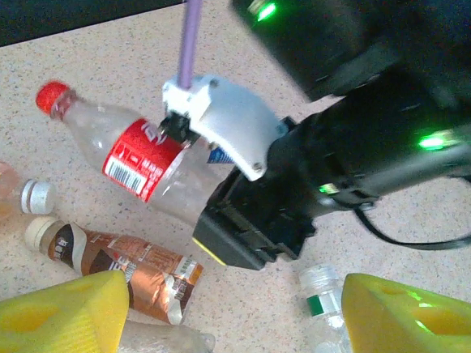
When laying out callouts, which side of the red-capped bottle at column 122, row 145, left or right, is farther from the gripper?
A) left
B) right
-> A) left
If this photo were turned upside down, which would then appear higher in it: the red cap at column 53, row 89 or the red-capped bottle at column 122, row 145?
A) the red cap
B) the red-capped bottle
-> B) the red-capped bottle
